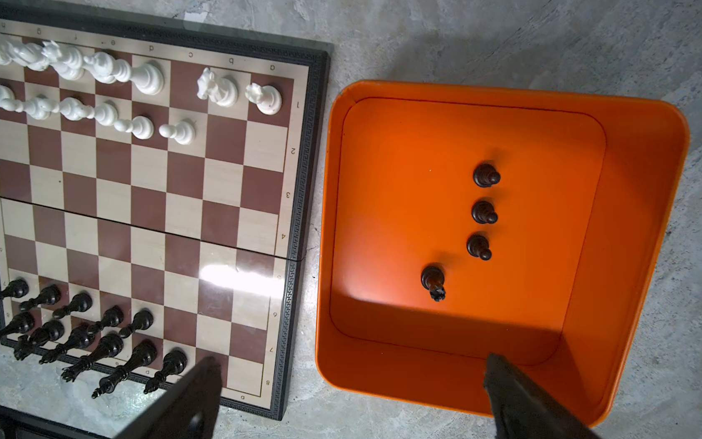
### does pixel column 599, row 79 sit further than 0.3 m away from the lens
no

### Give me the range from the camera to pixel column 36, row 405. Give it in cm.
The camera is 31.1 cm from pixel column 36, row 405.

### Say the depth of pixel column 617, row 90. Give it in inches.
7.2 in.

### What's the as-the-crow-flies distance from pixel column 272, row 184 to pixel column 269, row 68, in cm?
Roughly 7.7 cm in a straight line.

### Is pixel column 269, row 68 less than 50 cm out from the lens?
yes

